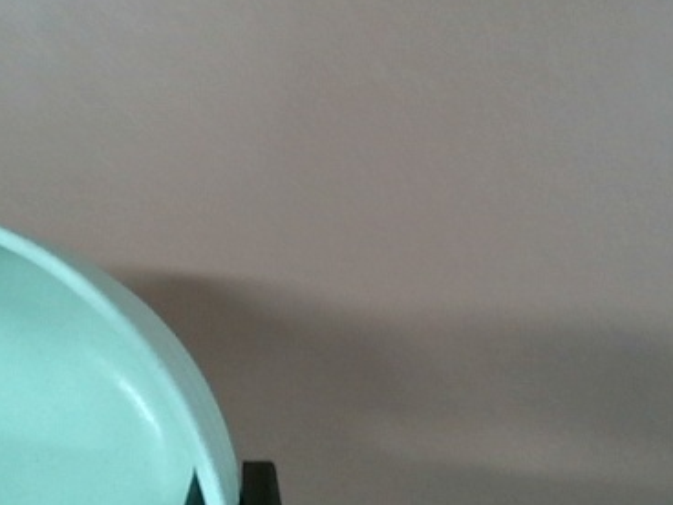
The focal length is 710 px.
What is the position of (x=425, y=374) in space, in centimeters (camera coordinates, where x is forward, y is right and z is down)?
(22.7, 2.8, 3.9)

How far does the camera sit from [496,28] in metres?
0.215

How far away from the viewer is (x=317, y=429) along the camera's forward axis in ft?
0.750

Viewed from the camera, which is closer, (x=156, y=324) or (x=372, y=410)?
(x=156, y=324)

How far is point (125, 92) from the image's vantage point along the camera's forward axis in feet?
0.708

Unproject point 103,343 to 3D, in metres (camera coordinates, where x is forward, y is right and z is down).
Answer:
(0.177, -0.060, 0.023)

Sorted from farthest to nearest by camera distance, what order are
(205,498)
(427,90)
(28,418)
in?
(427,90)
(28,418)
(205,498)

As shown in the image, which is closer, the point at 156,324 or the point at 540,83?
the point at 156,324

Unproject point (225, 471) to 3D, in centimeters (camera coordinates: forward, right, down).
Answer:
(13.4, -2.1, 4.2)

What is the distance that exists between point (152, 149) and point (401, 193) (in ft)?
0.258

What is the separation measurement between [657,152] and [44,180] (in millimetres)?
190

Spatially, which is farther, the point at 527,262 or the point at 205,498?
the point at 527,262

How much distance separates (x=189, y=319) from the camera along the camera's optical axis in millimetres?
224

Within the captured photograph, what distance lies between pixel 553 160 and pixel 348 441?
0.358ft

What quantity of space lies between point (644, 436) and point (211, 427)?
0.156 meters

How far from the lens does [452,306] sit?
0.737 ft

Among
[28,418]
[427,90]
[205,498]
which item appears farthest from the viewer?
[427,90]

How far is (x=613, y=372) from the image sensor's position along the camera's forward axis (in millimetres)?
227

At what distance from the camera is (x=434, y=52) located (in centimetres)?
21.5

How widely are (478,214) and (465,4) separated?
6.3 cm

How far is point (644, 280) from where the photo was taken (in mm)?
224

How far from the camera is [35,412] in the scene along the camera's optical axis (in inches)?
7.11

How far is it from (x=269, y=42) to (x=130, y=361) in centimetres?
10.4
